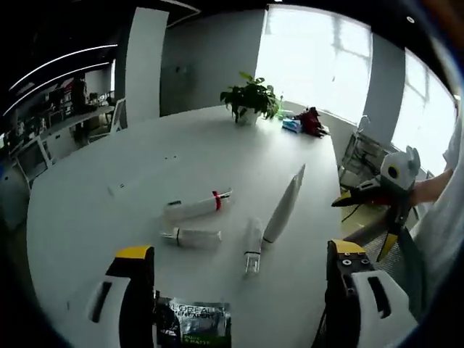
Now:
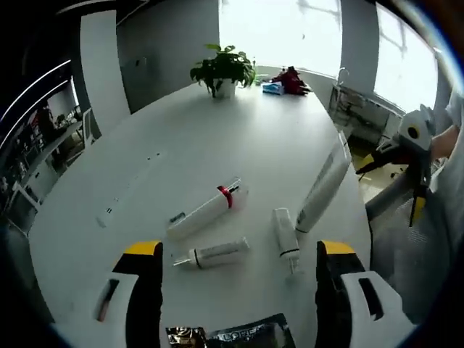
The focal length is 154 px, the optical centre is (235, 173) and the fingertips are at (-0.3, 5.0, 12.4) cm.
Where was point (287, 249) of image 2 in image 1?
[250, 250]
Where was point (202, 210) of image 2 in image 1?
[195, 205]
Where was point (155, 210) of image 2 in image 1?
[159, 196]
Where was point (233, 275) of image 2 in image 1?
[201, 258]
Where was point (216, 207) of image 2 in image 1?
[207, 206]
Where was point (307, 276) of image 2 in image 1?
[260, 278]
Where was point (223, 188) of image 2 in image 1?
[217, 193]
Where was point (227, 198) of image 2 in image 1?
[216, 201]
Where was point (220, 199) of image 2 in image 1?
[211, 201]
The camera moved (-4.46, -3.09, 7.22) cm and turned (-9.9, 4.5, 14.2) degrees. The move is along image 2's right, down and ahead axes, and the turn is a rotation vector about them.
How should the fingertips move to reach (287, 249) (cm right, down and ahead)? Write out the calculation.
Match in image 1: (250, 250)
Lens distortion: too large to triangulate
Estimated depth ≈ 20.3 cm
Right of the camera ≈ 7.9 cm
Down from the camera ≈ 11.4 cm
Offset = (right, down, depth) − fingertips = (7.9, 11.4, 20.3) − (-0.3, 5.0, 12.4) = (8.2, 6.4, 7.9) cm
Would the fingertips close on that exact spot? no
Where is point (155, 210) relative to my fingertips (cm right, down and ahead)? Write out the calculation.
Match in image 1: (159, 196)
Lens distortion: noticeable, but triangulation still works here
Corrected for the turn = (159, 196) rotated by (9.9, -4.5, -14.2) degrees = (150, 190)
Parallax in y = 190 − 210 = -20 px
Pixels from centre = 190 − 173 = 17 px
Depth = (focal length × move down − pixels from centre × move ahead) ÷ parallax = (154 × (-3.09) − 17 × 7.22) ÷ (-20) = (-475.86 − 122.74) ÷ (-20) = -598.6 ÷ (-20) = 29.9 cm
Right of the camera ≈ -17.5 cm
Down from the camera ≈ 8.1 cm
Offset = (right, down, depth) − fingertips = (-17.5, 8.1, 29.9) − (-0.3, 5.0, 12.4) = (-17.2, 3.1, 17.5) cm
Would the fingertips close on that exact spot? no
